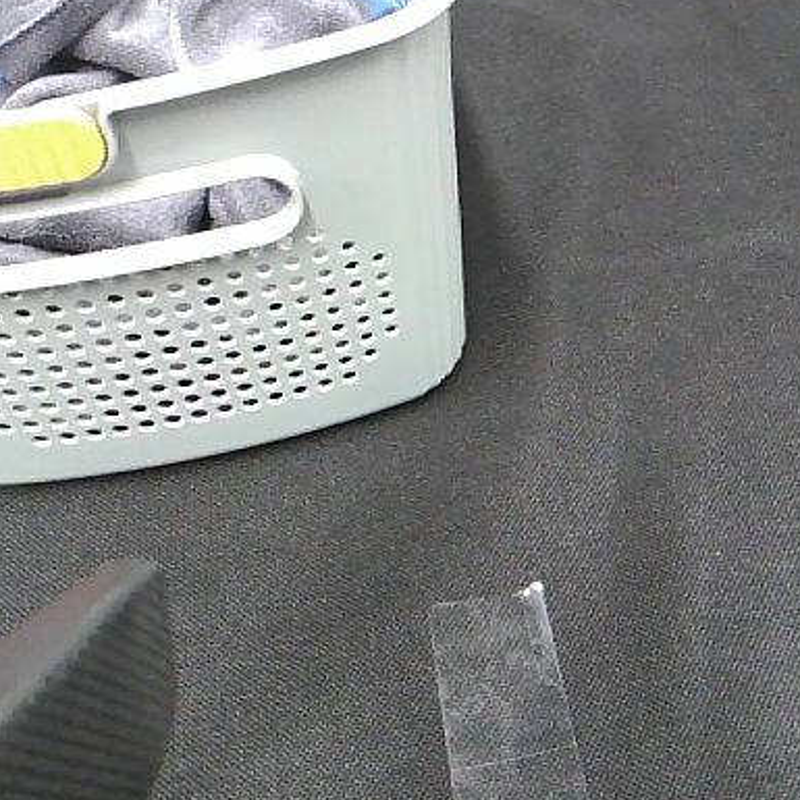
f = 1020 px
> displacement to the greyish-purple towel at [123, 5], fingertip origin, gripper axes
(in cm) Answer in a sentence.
The end effector reaches the greyish-purple towel at [123, 5] with its fingertips after moving 15 cm to the left, 6 cm up and 38 cm forward.
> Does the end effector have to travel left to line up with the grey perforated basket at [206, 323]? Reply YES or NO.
YES
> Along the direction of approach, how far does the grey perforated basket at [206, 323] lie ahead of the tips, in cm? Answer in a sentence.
The grey perforated basket at [206, 323] lies ahead of the gripper tips, along the gripper axis, by 25 cm.
